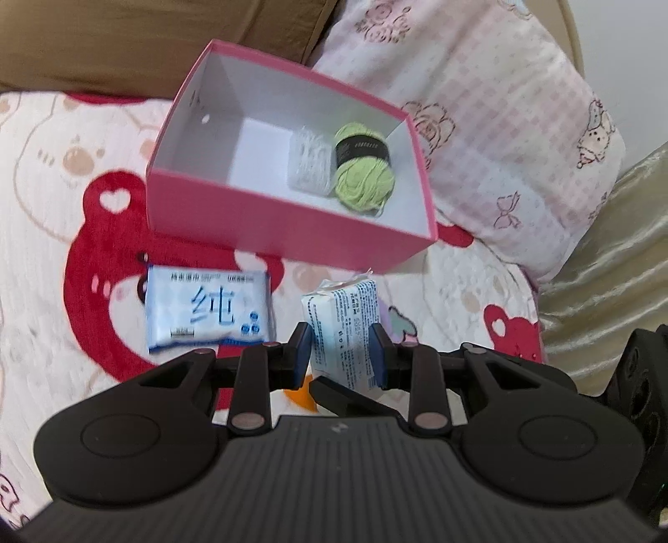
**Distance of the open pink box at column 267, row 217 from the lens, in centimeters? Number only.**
26

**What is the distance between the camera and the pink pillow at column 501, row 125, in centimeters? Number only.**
41

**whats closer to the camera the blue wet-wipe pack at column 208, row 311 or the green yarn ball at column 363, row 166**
blue wet-wipe pack

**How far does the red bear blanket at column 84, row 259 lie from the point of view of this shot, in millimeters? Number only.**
229

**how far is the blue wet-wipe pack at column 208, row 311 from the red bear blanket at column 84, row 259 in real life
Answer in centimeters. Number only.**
14

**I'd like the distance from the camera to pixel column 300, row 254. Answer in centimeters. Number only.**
33

